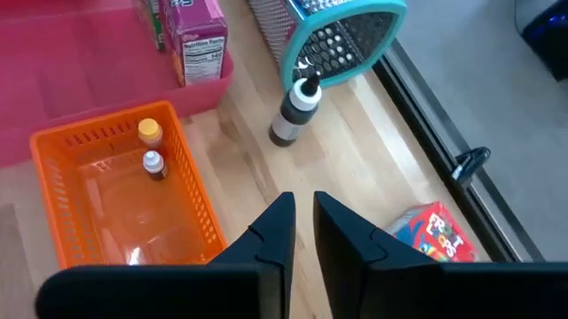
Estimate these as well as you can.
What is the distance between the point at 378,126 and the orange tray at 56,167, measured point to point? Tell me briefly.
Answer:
Estimated: 14 in.
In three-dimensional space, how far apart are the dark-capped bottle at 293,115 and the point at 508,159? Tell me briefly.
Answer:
76 in
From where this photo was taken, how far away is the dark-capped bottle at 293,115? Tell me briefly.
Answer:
Looks like 11 in.
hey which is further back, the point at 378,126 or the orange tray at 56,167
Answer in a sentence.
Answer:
The point at 378,126 is deeper.
